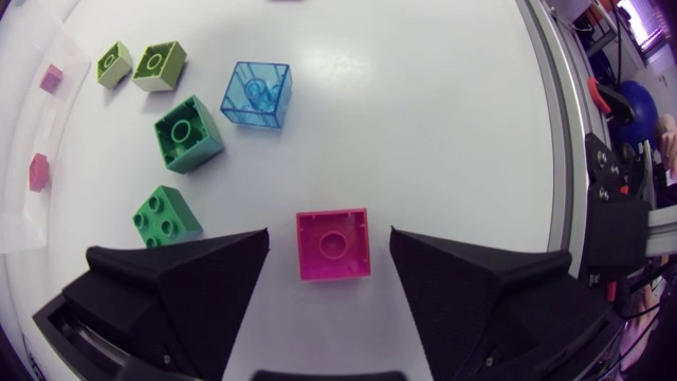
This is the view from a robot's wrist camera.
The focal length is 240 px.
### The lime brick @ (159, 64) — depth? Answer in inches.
4.9 in

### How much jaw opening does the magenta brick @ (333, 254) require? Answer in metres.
0.032 m

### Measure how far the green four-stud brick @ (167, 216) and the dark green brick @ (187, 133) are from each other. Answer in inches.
1.8 in

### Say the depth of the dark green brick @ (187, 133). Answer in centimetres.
11.3 cm

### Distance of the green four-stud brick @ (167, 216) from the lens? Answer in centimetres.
10.7 cm

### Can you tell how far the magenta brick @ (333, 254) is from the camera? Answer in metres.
0.105 m

